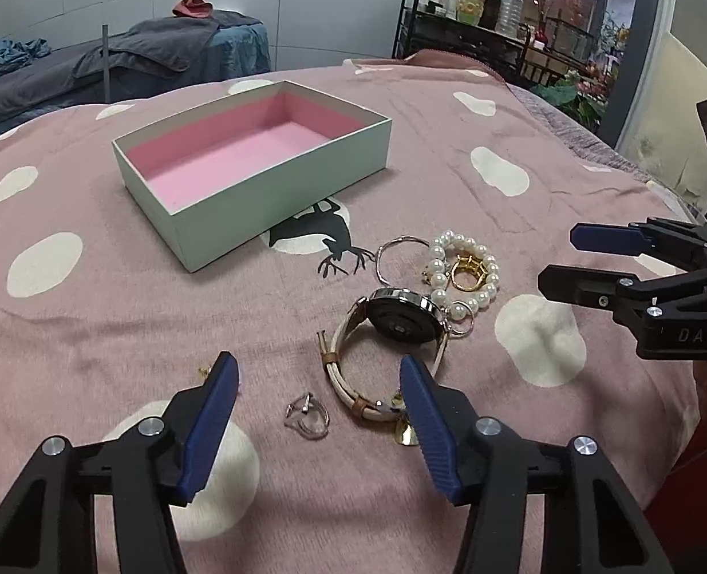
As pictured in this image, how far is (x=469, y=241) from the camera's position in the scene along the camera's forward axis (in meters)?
0.231

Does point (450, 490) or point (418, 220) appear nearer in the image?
point (450, 490)

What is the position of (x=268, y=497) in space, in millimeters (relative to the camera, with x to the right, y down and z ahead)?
(-31, 82, 116)

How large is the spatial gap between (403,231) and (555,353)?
0.133 metres

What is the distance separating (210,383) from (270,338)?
0.083 m

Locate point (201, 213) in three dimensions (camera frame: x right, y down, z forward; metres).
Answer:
(-0.087, -0.042, 0.186)

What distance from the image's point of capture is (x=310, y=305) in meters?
0.198

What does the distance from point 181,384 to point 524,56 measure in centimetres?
111.1

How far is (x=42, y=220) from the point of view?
0.207 metres

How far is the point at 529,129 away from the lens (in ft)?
1.345

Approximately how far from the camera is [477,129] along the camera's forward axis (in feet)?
1.212

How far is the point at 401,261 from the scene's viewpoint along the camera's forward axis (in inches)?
8.92

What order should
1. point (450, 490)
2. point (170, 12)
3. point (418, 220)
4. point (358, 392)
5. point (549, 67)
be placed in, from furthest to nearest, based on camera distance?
point (549, 67)
point (170, 12)
point (418, 220)
point (358, 392)
point (450, 490)

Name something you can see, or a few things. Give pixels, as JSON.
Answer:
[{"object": "small silver ring", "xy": [308, 414]}]

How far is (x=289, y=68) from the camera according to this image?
1264 millimetres

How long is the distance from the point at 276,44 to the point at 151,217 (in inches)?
53.97

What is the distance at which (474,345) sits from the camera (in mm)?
184

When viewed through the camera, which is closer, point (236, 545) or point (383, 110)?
point (236, 545)
